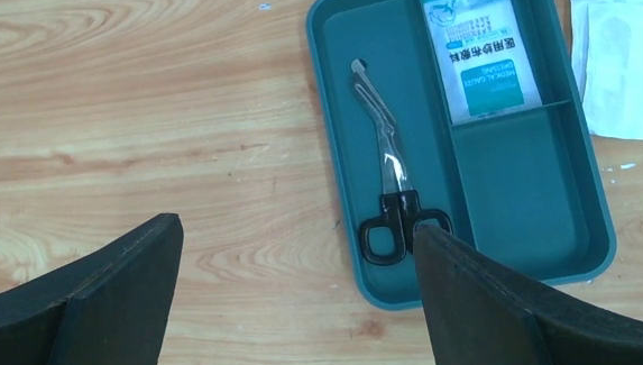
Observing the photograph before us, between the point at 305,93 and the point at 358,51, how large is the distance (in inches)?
1.91

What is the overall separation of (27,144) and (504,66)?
372mm

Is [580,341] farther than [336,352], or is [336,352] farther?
[336,352]

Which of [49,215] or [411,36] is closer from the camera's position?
[411,36]

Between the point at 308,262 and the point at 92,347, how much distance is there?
0.264m

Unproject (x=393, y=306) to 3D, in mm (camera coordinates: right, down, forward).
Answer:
(45, 78, 312)

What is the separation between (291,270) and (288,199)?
51 millimetres

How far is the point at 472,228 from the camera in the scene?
0.326m

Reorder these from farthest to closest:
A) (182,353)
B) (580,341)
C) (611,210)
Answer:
(182,353)
(611,210)
(580,341)

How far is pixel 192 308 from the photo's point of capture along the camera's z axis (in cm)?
35.7

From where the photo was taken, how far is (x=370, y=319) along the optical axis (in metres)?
0.338

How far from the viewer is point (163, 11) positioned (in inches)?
14.69

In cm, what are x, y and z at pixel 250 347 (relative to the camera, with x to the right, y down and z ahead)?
(-5.1, 11.9, 34.9)

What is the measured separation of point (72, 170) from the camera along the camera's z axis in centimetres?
37.7

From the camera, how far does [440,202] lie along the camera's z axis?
0.335 m

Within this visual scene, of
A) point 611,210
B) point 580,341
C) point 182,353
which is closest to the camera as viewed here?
point 580,341

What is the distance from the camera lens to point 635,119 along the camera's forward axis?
0.316 metres

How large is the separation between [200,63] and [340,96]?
0.368ft

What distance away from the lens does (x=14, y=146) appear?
1.267 feet

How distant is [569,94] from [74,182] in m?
0.363

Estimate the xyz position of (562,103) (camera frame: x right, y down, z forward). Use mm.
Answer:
(151, -49, 309)

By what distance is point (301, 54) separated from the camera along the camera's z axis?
0.356m

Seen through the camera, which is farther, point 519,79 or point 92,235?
point 92,235
